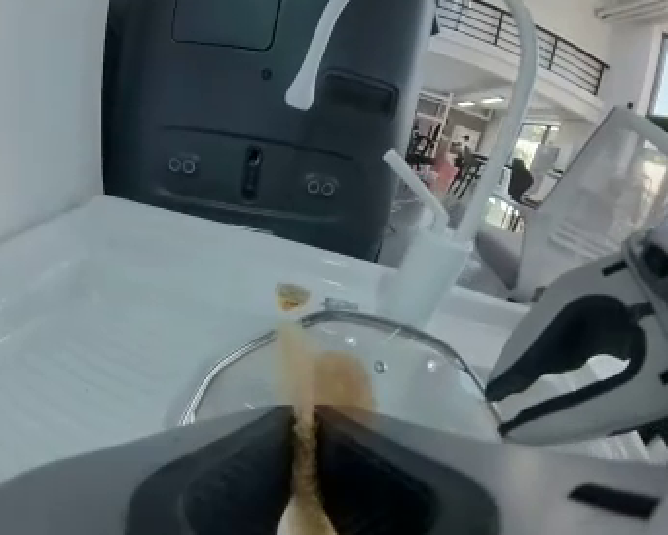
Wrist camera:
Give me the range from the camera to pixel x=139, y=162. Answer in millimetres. 418
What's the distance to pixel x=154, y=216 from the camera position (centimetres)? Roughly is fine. 34
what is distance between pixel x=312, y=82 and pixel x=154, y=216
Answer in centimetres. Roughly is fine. 26
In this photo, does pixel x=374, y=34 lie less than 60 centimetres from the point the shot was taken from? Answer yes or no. yes
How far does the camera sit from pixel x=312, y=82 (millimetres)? 277
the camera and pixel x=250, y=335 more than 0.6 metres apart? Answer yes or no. no
